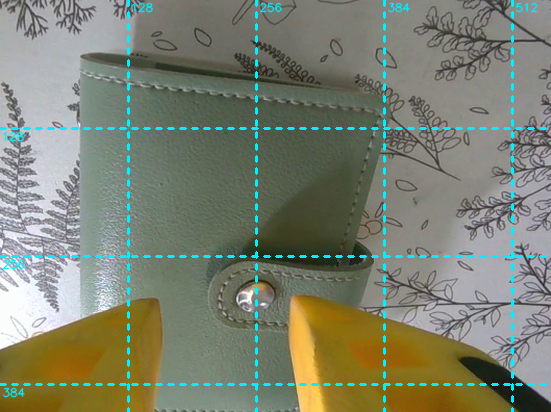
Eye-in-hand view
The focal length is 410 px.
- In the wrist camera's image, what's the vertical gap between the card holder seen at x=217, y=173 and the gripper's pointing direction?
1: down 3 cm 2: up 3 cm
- 2
